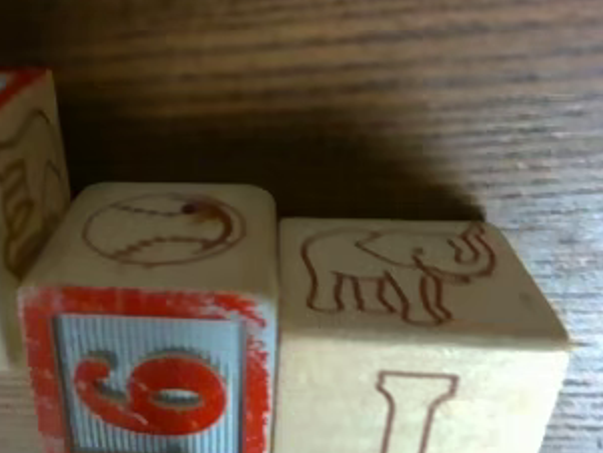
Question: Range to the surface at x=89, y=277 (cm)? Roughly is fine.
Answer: 7 cm

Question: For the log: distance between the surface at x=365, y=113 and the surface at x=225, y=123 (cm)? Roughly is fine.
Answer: 2 cm

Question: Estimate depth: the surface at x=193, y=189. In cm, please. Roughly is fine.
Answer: 9 cm

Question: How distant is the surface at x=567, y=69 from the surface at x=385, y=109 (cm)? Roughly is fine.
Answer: 2 cm

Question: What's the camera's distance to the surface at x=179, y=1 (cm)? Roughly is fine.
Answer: 9 cm

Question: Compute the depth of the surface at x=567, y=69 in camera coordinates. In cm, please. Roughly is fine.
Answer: 9 cm

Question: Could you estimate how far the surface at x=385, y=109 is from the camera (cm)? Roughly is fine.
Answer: 9 cm

